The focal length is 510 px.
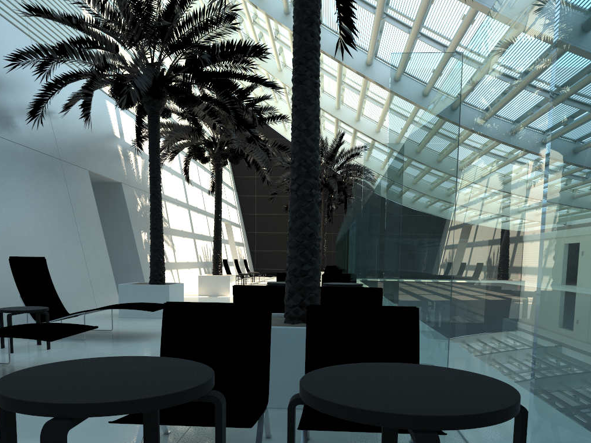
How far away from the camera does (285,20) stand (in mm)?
16573

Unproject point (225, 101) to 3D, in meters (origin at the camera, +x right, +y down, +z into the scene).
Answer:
(-1.31, -2.20, 10.09)

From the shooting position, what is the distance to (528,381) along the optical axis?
2.22 metres

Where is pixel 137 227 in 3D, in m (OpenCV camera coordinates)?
(-4.51, 0.17, 14.80)

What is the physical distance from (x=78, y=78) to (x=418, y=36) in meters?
7.85

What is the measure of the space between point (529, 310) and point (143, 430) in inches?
69.9

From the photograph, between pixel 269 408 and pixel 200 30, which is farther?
pixel 200 30

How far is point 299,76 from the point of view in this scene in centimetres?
449

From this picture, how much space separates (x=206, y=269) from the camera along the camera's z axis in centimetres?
2159

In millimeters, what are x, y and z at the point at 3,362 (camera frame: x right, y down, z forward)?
(-3112, 1486, 5232)

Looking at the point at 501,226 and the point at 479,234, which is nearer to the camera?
the point at 501,226

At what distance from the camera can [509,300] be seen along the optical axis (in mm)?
2557

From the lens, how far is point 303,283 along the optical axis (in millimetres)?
4280

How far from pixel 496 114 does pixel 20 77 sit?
33.3ft

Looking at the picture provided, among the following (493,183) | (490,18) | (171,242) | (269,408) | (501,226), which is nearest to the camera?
(501,226)

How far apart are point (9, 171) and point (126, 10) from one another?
11.1 ft

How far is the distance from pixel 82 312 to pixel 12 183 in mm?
3560

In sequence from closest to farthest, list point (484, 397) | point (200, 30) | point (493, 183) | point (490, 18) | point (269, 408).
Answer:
point (484, 397), point (493, 183), point (490, 18), point (269, 408), point (200, 30)

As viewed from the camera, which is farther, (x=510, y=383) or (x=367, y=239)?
(x=367, y=239)

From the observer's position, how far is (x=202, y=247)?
71.6ft

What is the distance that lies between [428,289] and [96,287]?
925 cm

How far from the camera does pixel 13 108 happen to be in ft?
32.7

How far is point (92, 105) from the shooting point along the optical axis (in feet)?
45.4
